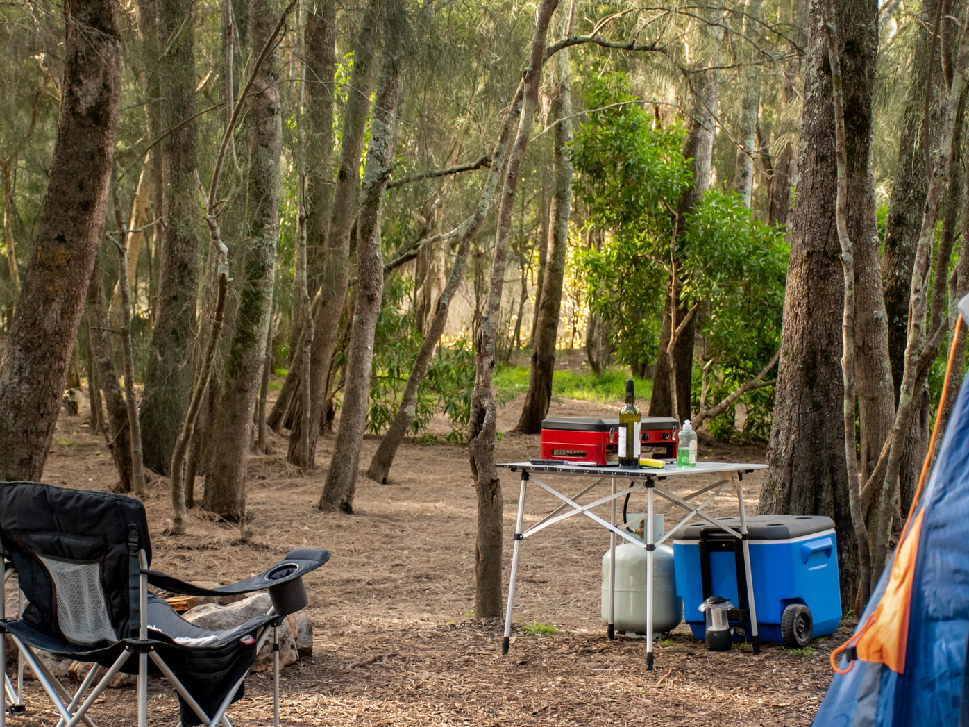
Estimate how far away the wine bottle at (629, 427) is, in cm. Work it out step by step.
Opposite edges: (630, 378), (628, 465)
Real size ≈ 38.8 cm
Size in pixels = √((630 - 628)² + (465 - 378)²) = 87 px
Focal length ≈ 1110 px
Distance from the camera = focal length · real size / size in pixels = 1110 · 38.8 / 87 = 495.0 cm
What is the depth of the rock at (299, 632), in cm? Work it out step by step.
Opposite edges: (295, 613), (309, 656)
Real size ≈ 21.0 cm
Size in pixels = √((309 - 295)² + (656 - 613)²) = 45 px
Distance from the camera = focal length · real size / size in pixels = 1110 · 21.0 / 45 = 518.0 cm
